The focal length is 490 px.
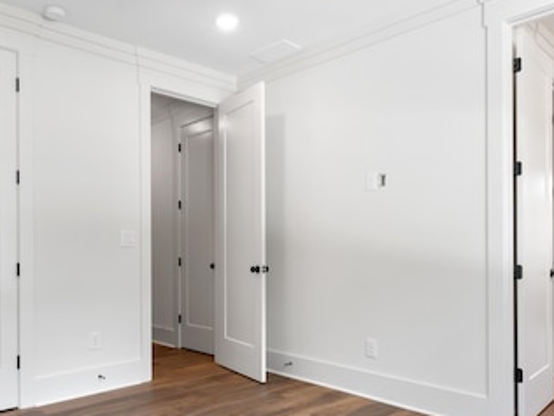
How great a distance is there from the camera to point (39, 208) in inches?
134

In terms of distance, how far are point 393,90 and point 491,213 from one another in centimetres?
110

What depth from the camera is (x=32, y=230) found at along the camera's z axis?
337 centimetres

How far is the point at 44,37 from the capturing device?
354cm

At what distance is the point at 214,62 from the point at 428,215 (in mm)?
2346

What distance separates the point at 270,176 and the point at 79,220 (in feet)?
5.29

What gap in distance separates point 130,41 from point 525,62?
281 cm

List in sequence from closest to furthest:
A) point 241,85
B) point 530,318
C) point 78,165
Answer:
1. point 530,318
2. point 78,165
3. point 241,85

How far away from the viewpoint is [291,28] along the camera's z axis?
3.74 m

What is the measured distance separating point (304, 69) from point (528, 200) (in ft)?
6.59

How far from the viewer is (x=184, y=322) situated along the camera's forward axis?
17.2ft

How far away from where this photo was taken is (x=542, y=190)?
325 cm

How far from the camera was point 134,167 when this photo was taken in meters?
3.94

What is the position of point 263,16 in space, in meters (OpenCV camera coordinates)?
(-0.09, -1.31, 3.52)

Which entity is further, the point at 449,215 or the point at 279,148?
the point at 279,148

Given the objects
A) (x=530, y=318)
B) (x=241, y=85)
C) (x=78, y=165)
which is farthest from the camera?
(x=241, y=85)

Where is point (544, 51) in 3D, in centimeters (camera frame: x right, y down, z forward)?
(188, -108, 356)

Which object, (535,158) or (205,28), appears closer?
(535,158)

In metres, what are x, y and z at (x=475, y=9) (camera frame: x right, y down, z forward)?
(1.19, -1.18, 3.05)

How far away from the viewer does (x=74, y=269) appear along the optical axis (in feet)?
11.7

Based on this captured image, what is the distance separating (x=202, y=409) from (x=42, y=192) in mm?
1863

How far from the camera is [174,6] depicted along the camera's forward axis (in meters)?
3.34

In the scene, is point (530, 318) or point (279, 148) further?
point (279, 148)
